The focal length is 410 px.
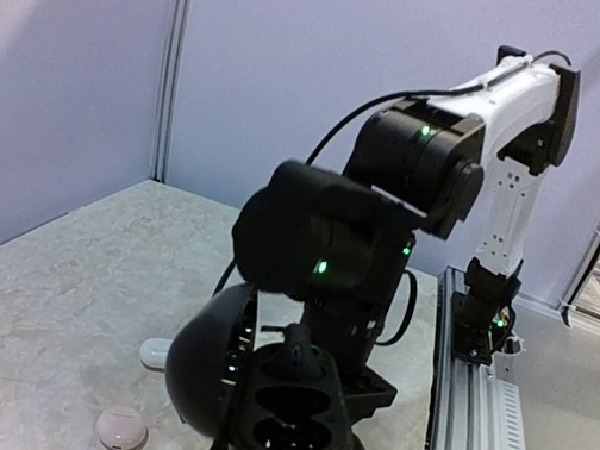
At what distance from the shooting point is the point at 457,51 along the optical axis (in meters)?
0.692

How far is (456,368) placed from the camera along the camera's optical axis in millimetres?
542

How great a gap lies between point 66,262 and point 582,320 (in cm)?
104.8

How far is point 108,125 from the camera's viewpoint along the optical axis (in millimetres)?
766

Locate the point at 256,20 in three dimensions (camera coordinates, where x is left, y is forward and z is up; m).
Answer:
(0.090, 0.799, 0.443)

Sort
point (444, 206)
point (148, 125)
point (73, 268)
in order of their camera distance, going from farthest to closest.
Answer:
point (148, 125) → point (73, 268) → point (444, 206)

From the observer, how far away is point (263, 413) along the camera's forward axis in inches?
2.98

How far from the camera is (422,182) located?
234 mm

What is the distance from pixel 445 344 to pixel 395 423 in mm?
202

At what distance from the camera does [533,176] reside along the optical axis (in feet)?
1.375

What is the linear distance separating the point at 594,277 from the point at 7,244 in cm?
147.7

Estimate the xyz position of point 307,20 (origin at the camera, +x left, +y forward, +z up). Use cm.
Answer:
(-1.9, 76.6, 42.2)

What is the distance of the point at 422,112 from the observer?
27.0 centimetres

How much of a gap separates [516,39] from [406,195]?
63.0 cm

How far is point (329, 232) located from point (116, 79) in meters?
0.729

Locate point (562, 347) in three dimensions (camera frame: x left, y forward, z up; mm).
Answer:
(-508, 643, -227)

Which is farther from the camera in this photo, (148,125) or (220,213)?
(148,125)

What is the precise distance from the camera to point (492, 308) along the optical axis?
59.1 centimetres

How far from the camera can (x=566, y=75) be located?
324 millimetres

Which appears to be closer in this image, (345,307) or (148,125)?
(345,307)

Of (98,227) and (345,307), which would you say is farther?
(98,227)

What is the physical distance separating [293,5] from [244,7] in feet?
0.371

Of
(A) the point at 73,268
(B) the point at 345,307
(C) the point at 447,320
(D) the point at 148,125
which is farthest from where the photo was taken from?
(D) the point at 148,125
